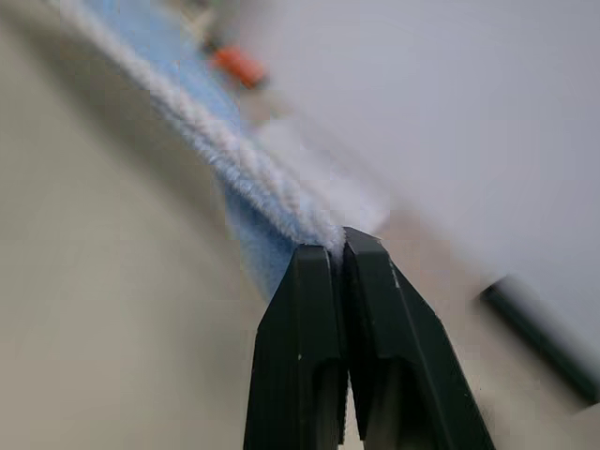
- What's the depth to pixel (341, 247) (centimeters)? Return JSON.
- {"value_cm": 8.3}
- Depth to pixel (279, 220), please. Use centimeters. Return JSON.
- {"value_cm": 9.1}
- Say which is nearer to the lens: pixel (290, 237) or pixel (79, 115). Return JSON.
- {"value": "pixel (290, 237)"}
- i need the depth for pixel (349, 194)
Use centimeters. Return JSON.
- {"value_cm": 48.6}
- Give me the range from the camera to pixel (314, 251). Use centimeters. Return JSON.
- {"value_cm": 7.9}
